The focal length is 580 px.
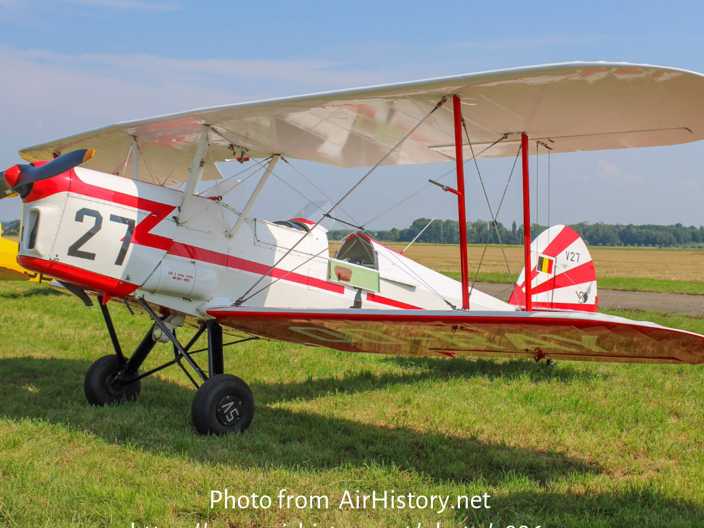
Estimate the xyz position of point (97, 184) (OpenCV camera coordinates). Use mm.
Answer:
(-2125, -666, 4827)

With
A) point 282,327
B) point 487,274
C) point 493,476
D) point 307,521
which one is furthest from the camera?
point 487,274

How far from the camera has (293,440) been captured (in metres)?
4.89

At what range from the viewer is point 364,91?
4499 mm

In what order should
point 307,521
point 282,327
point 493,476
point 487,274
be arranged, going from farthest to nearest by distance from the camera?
point 487,274, point 282,327, point 493,476, point 307,521

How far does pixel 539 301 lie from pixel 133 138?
5.55 m

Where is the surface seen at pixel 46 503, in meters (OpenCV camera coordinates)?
(-1.78, 1.40, 3.42)

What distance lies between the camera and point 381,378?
735cm

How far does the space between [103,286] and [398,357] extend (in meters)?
4.81

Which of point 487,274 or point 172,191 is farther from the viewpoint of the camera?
point 487,274

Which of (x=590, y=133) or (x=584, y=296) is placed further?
(x=584, y=296)

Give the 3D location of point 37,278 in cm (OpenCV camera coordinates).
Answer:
(-762, 35, 1405)

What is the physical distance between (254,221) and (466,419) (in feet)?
9.20

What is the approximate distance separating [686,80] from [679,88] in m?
0.14

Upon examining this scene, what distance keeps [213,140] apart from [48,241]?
2.11 metres

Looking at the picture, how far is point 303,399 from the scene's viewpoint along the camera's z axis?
6.33 meters

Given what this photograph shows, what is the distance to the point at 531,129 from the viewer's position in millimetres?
5644

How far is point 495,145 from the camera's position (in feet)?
21.6

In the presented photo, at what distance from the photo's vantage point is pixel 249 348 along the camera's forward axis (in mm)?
8935

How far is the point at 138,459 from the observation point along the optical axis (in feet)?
14.0

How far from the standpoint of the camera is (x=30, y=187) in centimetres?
453

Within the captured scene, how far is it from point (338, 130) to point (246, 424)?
291cm

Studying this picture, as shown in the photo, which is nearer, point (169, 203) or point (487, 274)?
point (169, 203)
